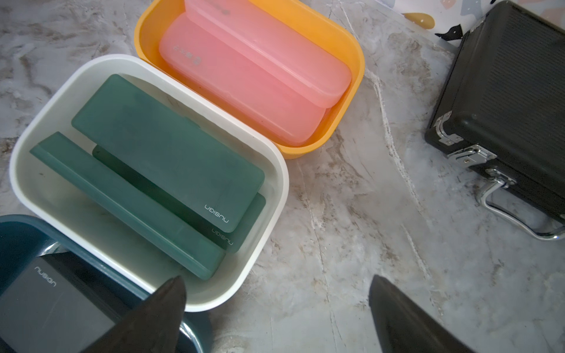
farther object (the spot at pixel (252, 192) | the spot at pixel (511, 207)) = The spot at pixel (511, 207)
the spot at pixel (377, 53) z-depth = 309 mm
the spot at pixel (506, 186) camera depth = 246 mm
